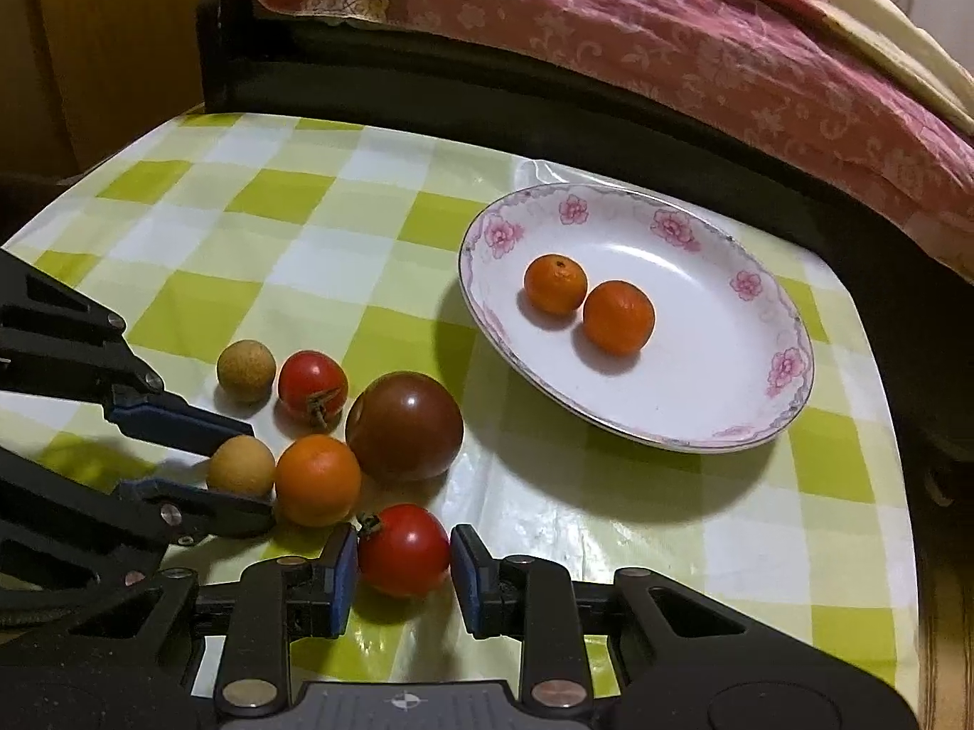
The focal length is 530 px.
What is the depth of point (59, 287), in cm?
14.6
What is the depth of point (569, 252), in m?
0.27
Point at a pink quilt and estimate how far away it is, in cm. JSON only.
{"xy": [624, 13], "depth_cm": 25.1}
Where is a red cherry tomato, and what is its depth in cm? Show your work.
Position in the image: (403, 543)
Edges: (403, 504), (403, 597)
Apparent span = 597 - 504 = 93 px
True span: about 2.7 cm
Distance = focal length * true span / apparent span = 530 * 2.7 / 93 = 15.4 cm
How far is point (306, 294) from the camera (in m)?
0.26
